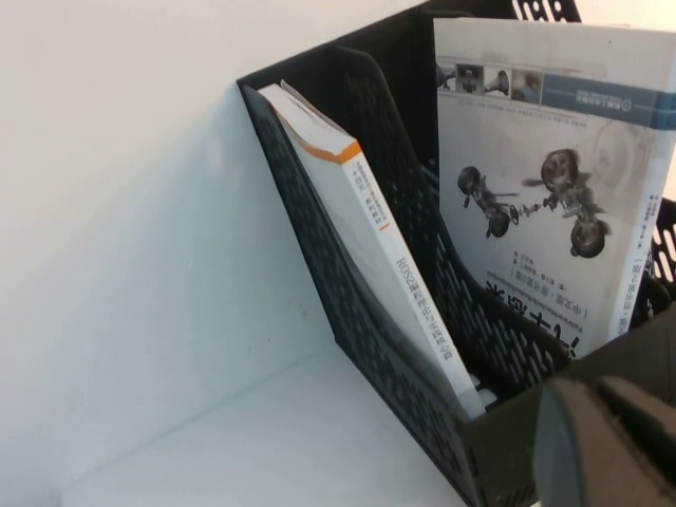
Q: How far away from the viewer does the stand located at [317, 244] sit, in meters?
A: 0.511 m
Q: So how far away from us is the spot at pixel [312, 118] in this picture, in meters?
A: 0.375 m
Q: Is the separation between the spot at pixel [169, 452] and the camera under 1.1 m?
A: Yes
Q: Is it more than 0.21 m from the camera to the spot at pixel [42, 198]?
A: Yes
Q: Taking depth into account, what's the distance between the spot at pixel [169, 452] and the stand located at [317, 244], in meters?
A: 0.262 m
